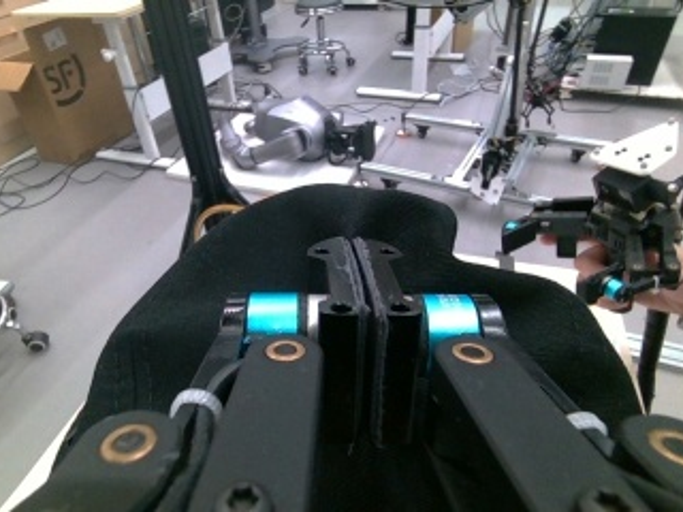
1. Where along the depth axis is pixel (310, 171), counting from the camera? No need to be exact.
2.0 metres
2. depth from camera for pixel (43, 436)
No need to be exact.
1.1 metres
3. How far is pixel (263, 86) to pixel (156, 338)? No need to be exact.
3.0 metres
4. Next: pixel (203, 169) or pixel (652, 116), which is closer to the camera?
pixel (203, 169)
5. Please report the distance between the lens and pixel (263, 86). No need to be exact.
2.9 metres
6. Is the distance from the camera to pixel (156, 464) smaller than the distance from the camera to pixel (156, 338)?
yes
